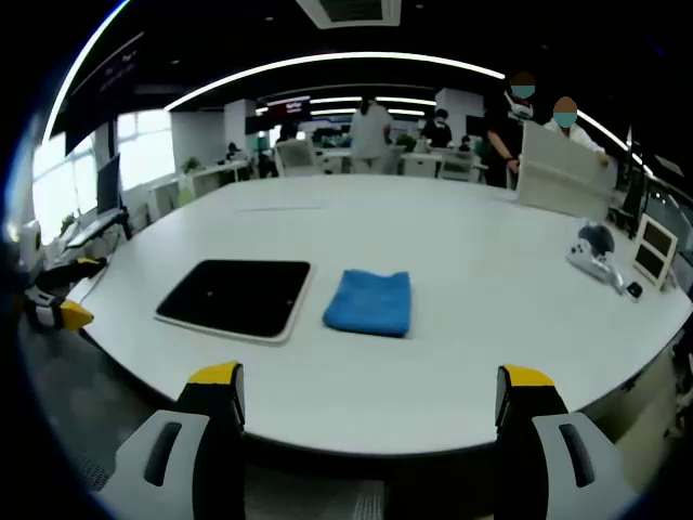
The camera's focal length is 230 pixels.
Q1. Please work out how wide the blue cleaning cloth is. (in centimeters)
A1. Around 9 centimeters

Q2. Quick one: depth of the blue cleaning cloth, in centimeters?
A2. Around 27 centimeters

